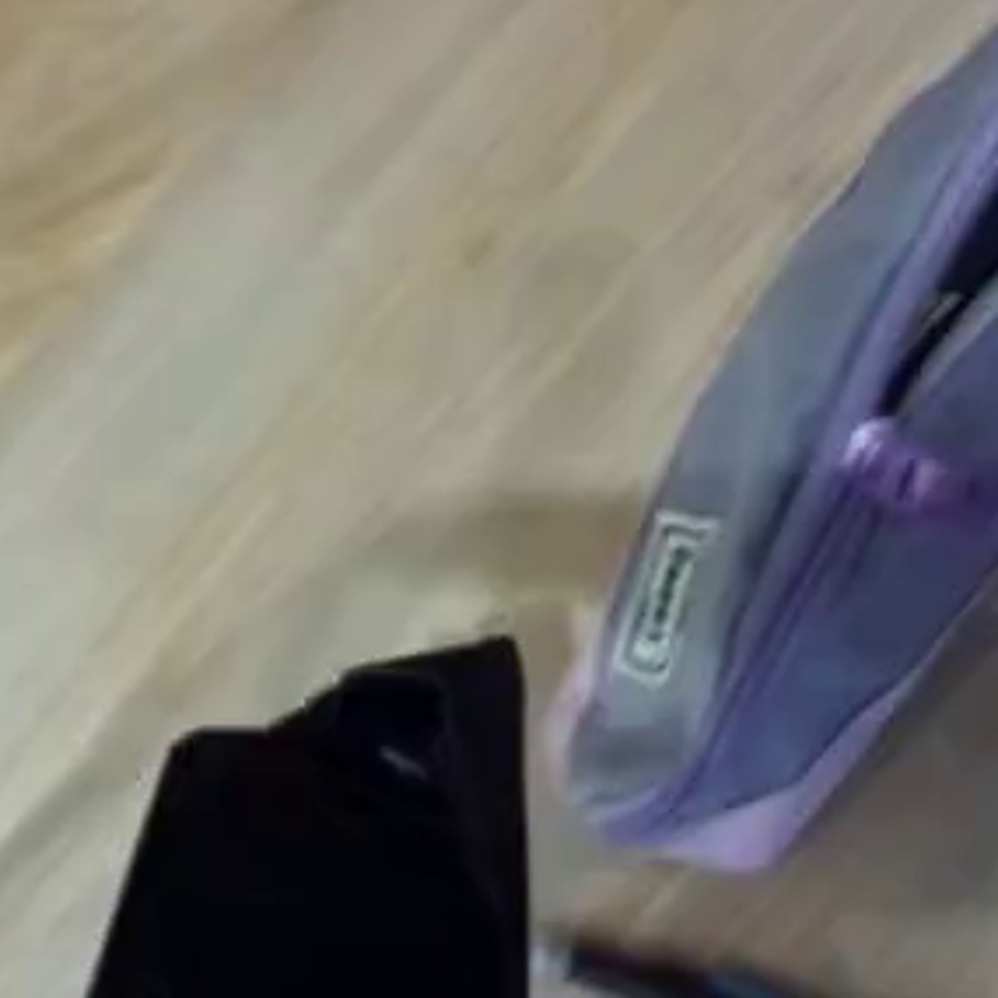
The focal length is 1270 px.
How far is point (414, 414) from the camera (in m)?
0.360
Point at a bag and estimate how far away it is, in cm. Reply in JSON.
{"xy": [915, 393], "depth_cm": 24.6}
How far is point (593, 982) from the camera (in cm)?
34.0
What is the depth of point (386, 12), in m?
0.364
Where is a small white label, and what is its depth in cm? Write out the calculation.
Pixel: (649, 639)
Edge pixels: (638, 677), (688, 516)
Apparent size = sqrt((688 - 638)^2 + (677 - 516)^2) = 169 px
Actual size ≈ 3.8 cm
Depth = focal length * actual size / apparent size = 1270 * 3.8 / 169 = 28.6 cm
